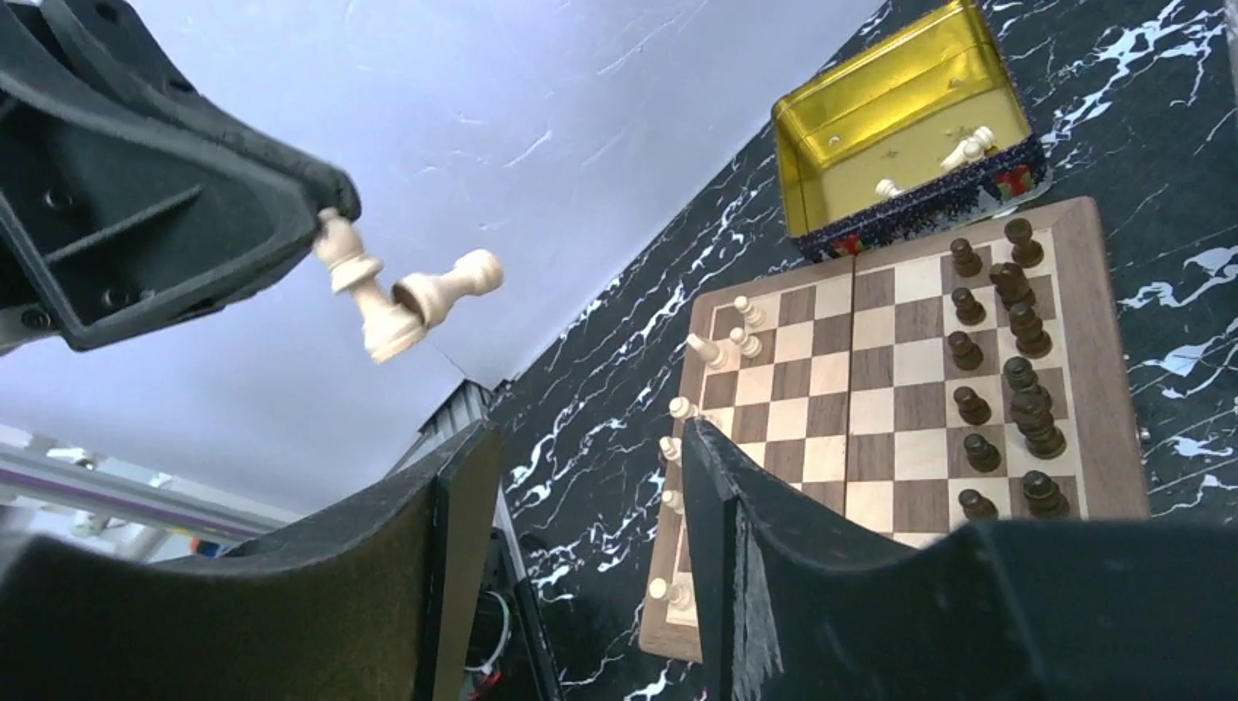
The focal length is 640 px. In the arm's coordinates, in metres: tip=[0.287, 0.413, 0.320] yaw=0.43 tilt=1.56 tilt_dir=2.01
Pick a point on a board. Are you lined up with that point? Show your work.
Board: at (835, 409)
Where the gripper would land if lowered straight down: (965, 661)
Error right in the image ≈ -0.021 m
Error up in the image ≈ 0.153 m
Image right, in the arm's axes = (cos(yaw), sin(yaw)) = (cos(0.43), sin(0.43)) = (0.909, 0.417)
Image up, in the arm's axes = (-sin(yaw), cos(yaw)) = (-0.417, 0.909)
Move = error right · image right + error up · image up = -0.021 · (0.909, 0.417) + 0.153 · (-0.417, 0.909) = (-0.083, 0.130) m
Target = tip + move = (0.287, 0.413) + (-0.083, 0.130) = (0.204, 0.543) m
Distance to move = √((-0.083)² + 0.130²) = 0.154 m
Lined up (within 0.02 m)? 0.154 ≥ 0.02, so no
